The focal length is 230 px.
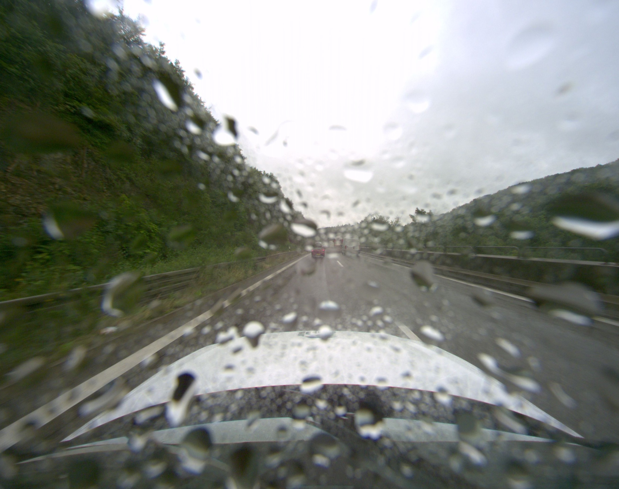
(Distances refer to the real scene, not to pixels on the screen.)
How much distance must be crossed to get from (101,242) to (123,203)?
275 centimetres

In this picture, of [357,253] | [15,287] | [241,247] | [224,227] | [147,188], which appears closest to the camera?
[15,287]

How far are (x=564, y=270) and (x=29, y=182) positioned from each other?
1730 centimetres

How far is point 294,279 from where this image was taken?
10363 millimetres

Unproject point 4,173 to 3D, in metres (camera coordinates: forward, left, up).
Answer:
(7.51, 10.05, 2.21)

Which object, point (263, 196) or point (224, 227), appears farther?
point (263, 196)

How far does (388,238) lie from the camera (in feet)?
141

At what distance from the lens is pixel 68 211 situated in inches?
347

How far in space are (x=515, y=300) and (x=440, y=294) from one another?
5.49ft

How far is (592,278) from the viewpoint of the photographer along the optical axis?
5.96 metres

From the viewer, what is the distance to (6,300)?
297 cm

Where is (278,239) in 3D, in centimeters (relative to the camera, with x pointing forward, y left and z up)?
(4139, 637, 59)

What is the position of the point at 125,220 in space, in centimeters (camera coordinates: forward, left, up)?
(1005, 817, 97)

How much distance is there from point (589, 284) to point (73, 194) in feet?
56.4

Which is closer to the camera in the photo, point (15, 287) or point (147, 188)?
point (15, 287)

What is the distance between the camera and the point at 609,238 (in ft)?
257

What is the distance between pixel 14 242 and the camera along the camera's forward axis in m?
6.58

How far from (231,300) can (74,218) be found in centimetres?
735

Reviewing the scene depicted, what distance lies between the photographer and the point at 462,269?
11433 millimetres

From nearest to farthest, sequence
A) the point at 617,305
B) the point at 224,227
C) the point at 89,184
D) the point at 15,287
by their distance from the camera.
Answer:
the point at 617,305
the point at 15,287
the point at 89,184
the point at 224,227

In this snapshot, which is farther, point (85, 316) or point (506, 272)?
point (506, 272)

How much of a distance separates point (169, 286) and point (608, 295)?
10.8 m

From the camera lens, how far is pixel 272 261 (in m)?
17.6
